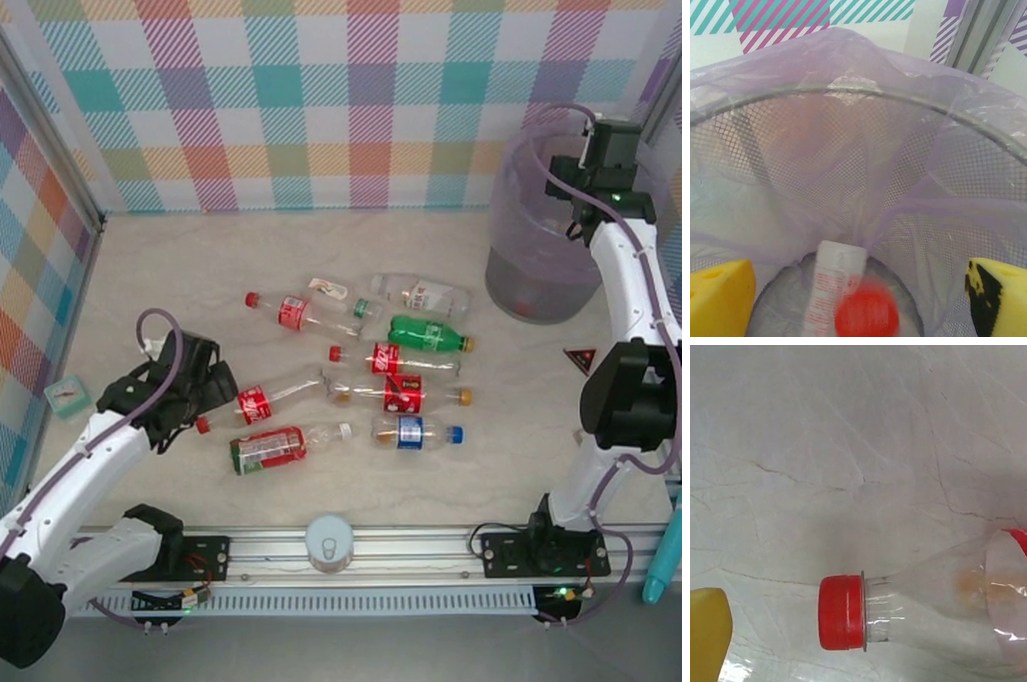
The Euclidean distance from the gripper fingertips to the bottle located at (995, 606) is 71 mm.
